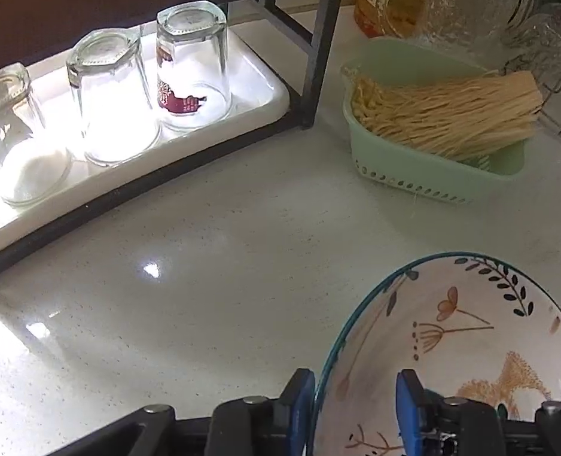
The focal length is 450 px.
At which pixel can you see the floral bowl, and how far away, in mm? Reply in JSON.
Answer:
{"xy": [449, 331], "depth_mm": 184}

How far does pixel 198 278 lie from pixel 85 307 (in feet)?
0.248

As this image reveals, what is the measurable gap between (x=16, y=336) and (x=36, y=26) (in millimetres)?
198

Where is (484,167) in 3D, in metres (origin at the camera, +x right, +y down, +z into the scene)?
(0.151, -0.048, 0.313)

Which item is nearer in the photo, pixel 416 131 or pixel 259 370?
pixel 259 370

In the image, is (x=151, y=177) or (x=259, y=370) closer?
(x=259, y=370)

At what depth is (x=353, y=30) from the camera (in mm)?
461

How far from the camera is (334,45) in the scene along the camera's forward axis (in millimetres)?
438

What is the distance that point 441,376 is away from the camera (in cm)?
18.3

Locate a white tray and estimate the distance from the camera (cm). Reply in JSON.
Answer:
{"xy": [264, 86], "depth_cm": 35.2}

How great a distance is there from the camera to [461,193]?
30.3 centimetres

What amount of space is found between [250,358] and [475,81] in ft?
0.807

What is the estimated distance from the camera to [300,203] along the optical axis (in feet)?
1.043

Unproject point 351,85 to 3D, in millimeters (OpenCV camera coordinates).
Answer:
(47, -99, 300)

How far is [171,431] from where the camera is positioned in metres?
0.089

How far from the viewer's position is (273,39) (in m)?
0.433

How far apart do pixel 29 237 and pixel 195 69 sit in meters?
0.165

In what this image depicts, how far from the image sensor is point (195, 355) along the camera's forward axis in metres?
0.252

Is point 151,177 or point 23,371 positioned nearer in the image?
point 23,371

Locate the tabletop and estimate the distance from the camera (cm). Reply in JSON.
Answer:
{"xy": [180, 289], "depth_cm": 27.3}
